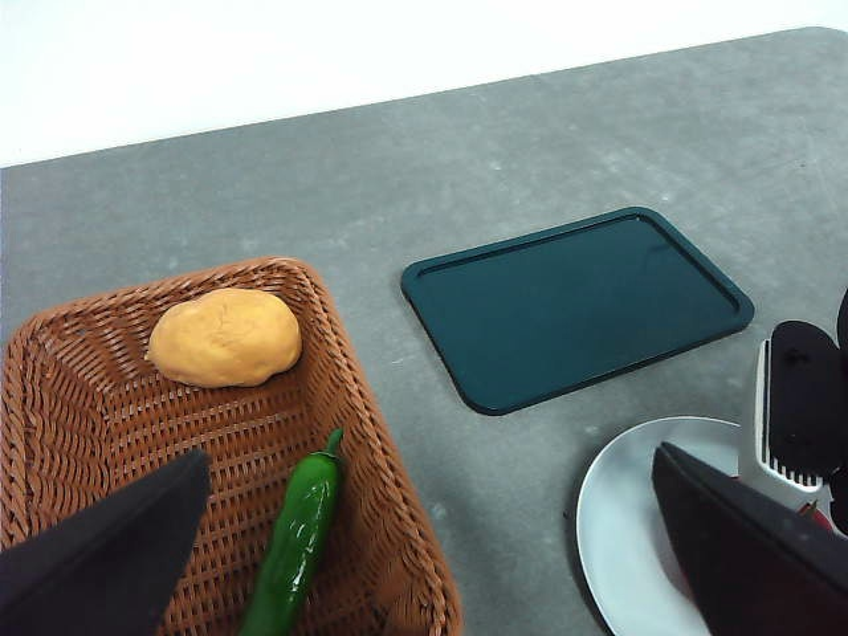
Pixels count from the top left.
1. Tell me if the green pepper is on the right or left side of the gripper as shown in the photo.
Left.
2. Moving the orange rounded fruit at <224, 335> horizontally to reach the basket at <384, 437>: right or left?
Right.
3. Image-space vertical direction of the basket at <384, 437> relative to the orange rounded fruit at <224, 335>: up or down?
Down.
